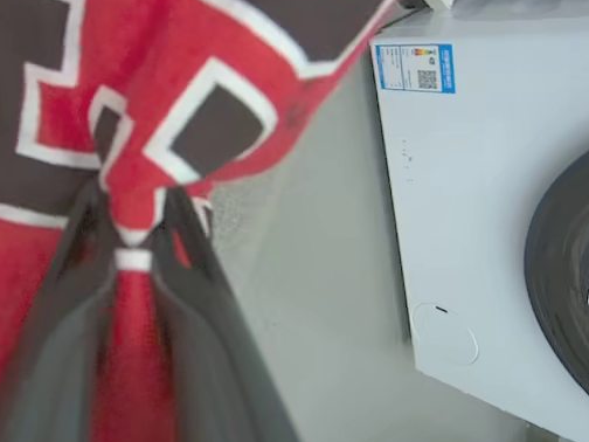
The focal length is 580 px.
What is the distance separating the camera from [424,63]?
2.497 feet

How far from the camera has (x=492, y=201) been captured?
84.7 cm

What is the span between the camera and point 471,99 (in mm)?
783

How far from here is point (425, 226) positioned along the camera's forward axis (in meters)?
0.891

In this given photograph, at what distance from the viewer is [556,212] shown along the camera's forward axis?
32.18 inches

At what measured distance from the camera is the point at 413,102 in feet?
2.586

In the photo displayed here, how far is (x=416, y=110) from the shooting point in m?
0.796

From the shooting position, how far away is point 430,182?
85.0 cm
